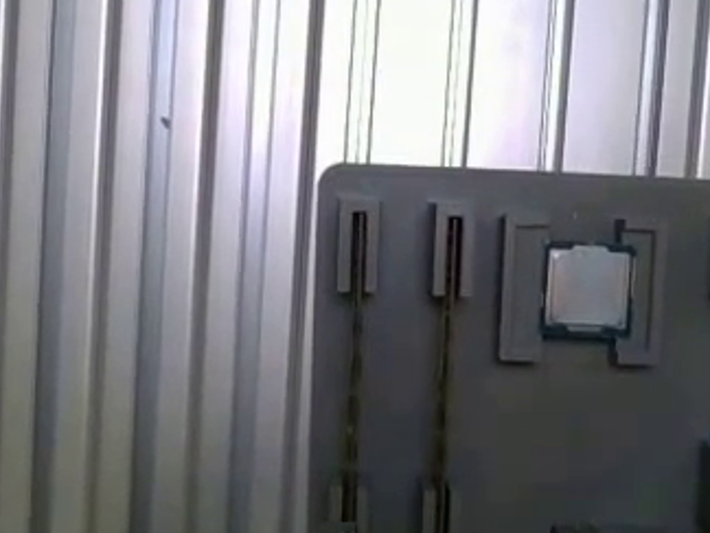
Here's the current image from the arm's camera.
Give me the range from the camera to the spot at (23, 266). approximately 13.8 inches
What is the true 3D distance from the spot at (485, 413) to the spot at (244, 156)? approximately 5.5 inches
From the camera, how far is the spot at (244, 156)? approximately 13.7 inches
